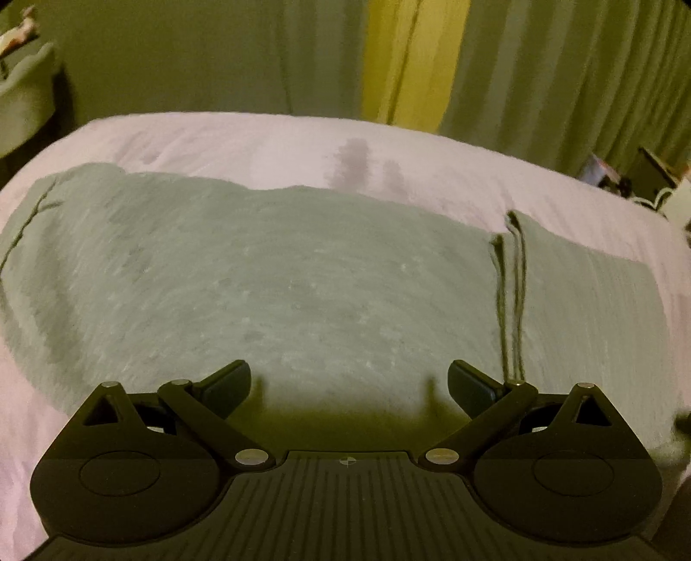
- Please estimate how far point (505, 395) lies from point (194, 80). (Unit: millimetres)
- 1251mm
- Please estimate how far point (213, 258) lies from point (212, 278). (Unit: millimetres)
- 17mm
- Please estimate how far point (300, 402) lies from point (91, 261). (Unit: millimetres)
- 186mm
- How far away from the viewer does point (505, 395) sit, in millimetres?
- 86mm
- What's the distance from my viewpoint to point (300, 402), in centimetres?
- 18.0cm
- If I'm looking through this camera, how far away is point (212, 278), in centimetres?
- 21.3cm
